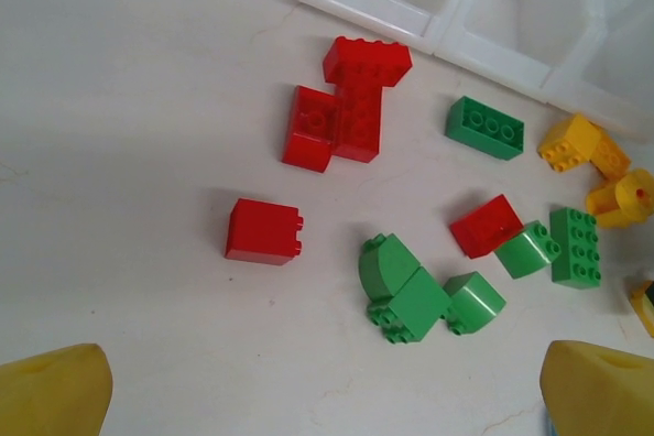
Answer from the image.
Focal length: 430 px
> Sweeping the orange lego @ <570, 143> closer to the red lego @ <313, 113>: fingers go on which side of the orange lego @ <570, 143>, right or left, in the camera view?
right
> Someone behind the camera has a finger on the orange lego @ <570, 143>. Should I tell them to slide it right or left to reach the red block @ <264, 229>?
left
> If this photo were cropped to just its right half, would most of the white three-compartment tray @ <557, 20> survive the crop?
yes
